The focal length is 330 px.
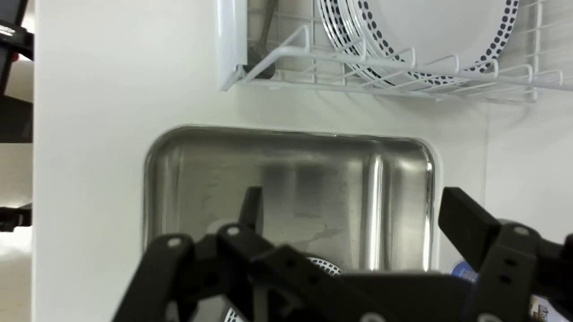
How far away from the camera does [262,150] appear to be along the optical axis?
1.353 feet

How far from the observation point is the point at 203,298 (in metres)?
0.115

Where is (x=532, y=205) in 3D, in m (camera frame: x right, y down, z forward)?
(0.355, 0.062, 0.480)

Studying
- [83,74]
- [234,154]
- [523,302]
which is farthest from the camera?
[234,154]

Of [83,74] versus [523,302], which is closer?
[523,302]

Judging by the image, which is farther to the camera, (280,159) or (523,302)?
(280,159)

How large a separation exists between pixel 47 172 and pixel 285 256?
0.334 metres

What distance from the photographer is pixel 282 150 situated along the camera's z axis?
42.0 centimetres

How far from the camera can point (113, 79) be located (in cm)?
34.2

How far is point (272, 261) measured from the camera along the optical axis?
91 millimetres

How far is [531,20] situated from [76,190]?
2.101 feet

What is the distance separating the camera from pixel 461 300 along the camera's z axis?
0.085m

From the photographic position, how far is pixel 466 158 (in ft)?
1.677

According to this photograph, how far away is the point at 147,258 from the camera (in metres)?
0.100

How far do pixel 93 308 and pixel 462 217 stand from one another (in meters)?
0.372

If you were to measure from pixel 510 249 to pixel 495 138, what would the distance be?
507mm

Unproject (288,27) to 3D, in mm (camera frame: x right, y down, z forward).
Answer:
(0, -162, 393)

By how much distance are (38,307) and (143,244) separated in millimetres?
110

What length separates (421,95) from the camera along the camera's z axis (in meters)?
0.442

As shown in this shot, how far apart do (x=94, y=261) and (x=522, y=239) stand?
14.79 inches

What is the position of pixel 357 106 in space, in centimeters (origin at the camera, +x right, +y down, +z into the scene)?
(9.1, -7.5, 43.9)

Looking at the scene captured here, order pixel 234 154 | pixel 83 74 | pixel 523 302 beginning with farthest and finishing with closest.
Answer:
1. pixel 234 154
2. pixel 83 74
3. pixel 523 302
